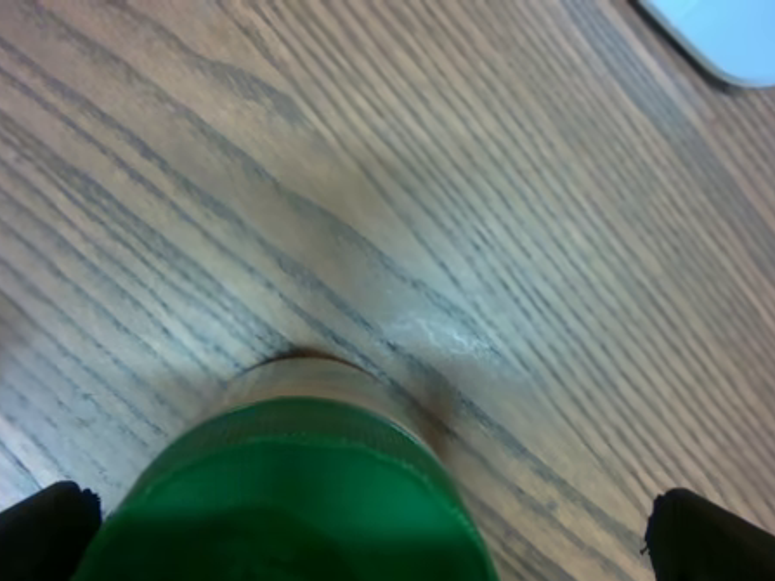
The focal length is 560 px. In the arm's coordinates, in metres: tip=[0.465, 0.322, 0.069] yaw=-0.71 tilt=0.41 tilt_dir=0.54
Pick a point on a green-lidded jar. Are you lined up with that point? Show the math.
Green-lidded jar: pixel (290, 519)
Going straight down, the gripper lands at: (384, 516)
Error right in the picture ≈ -0.016 m
Error up in the picture ≈ 0.009 m
Picture right, in the arm's axes = (cos(yaw), sin(yaw)) = (cos(-0.71), sin(-0.71)) = (0.758, -0.652)
Picture up, in the arm's axes = (-sin(yaw), cos(yaw)) = (0.652, 0.758)
Move = error right · picture right + error up · picture up = -0.016 · (0.758, -0.652) + 0.009 · (0.652, 0.758) = (-0.006, 0.017) m
New position = tip + move = (0.465, 0.322) + (-0.006, 0.017) = (0.459, 0.339) m
Length of the move = √((-0.006)² + 0.017²) = 0.018 m
Lined up (within 0.02 m)? 0.018 < 0.02, so yes
